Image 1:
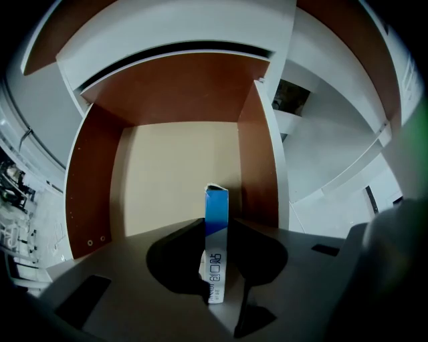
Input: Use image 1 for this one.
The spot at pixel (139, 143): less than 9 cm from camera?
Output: No
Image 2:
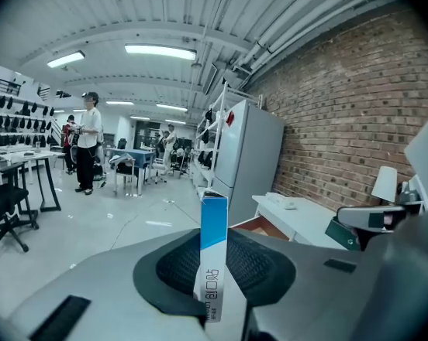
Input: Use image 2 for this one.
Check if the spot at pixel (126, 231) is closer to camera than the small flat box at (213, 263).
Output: No
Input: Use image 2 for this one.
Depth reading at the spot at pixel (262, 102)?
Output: 174.3 cm
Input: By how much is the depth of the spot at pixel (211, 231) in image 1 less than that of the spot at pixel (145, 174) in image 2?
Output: 281.1 cm
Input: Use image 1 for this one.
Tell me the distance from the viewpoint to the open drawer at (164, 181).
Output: 16.6 cm
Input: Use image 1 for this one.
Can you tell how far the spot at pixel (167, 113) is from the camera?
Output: 16.6 cm
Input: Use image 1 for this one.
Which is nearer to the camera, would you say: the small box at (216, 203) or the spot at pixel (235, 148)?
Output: The small box at (216, 203)
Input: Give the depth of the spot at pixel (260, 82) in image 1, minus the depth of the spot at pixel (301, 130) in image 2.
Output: -93.7 cm
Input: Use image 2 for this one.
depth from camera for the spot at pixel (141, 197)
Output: 197.9 cm
